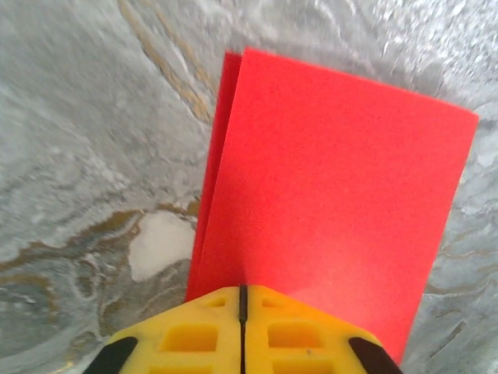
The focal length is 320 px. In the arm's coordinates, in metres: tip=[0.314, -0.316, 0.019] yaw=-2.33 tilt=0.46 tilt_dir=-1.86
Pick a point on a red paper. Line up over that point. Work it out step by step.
Red paper: at (341, 165)
Going straight down, the gripper lands at: (236, 296)
Offset right in the image ~ 0.030 m
Offset up in the image ~ 0.038 m
Image right, in the arm's axes = (cos(yaw), sin(yaw)) = (cos(-2.33), sin(-2.33)) = (-0.688, -0.725)
Image up, in the arm's axes = (-sin(yaw), cos(yaw)) = (0.725, -0.688)
Move = offset right * image right + offset up * image up = 0.030 * (-0.688, -0.725) + 0.038 * (0.725, -0.688) = (0.007, -0.048) m
New position = tip + move = (0.314, -0.316) + (0.007, -0.048) = (0.321, -0.364) m
Length of the move = sqrt(0.007**2 + (-0.048)**2) = 0.049 m
Lined up before the move (within 0.02 m)? 0.049 >= 0.02, so no
